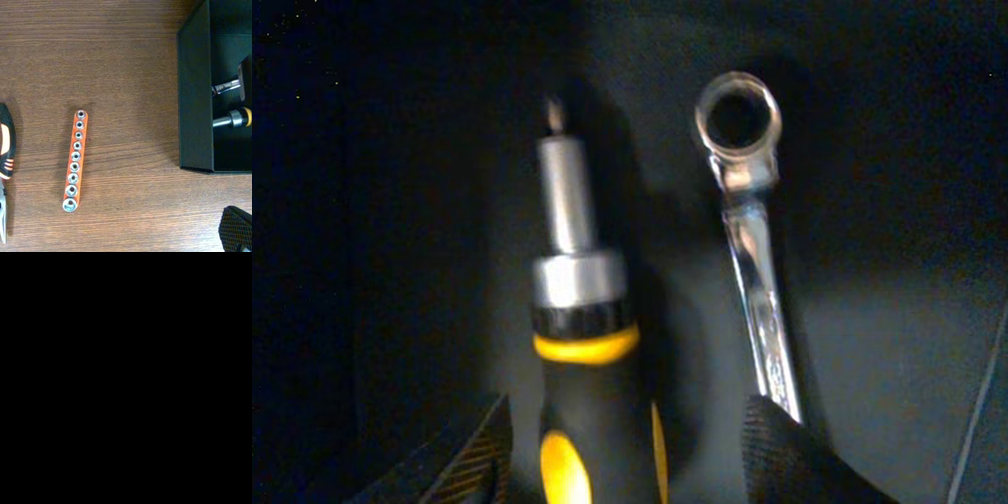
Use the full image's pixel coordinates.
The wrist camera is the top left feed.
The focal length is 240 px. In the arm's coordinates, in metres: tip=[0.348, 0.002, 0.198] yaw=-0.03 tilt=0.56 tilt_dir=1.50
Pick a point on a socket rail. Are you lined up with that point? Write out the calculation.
Socket rail: pixel (74, 160)
Spot straight below the gripper: (102, 179)
Gap right in the picture ≈ -0.033 m
Gap up in the picture ≈ 0.022 m
Picture right, in the arm's axes = (cos(yaw), sin(yaw)) = (cos(-0.03), sin(-0.03)) = (1.000, -0.030)
Picture up, in the arm's axes = (-sin(yaw), cos(yaw)) = (0.030, 1.000)
Move = gap right × picture right + gap up × picture up = -0.033 × (1.000, -0.030) + 0.022 × (0.030, 1.000) = (-0.032, 0.023) m
New position = tip + move = (0.348, 0.002) + (-0.032, 0.023) = (0.316, 0.025) m
Length of the move = √((-0.032)² + 0.023²) = 0.039 m
Lined up (within 0.02 m)? 0.039 ≥ 0.02, so no
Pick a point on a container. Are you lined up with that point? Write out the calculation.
Container: pixel (195, 89)
Spot straight below the gripper: (102, 179)
Gap right in the picture ≈ 0.100 m
Gap up in the picture ≈ 0.100 m
Picture right, in the arm's axes = (cos(yaw), sin(yaw)) = (cos(-0.03), sin(-0.03)) = (1.000, -0.030)
Picture up, in the arm's axes = (-sin(yaw), cos(yaw)) = (0.030, 1.000)
Move = gap right × picture right + gap up × picture up = 0.100 × (1.000, -0.030) + 0.100 × (0.030, 1.000) = (0.103, 0.097) m
New position = tip + move = (0.348, 0.002) + (0.103, 0.097) = (0.451, 0.099) m
Length of the move = √(0.103² + 0.097²) = 0.141 m
Lined up (within 0.02 m)? 0.141 ≥ 0.02, so no
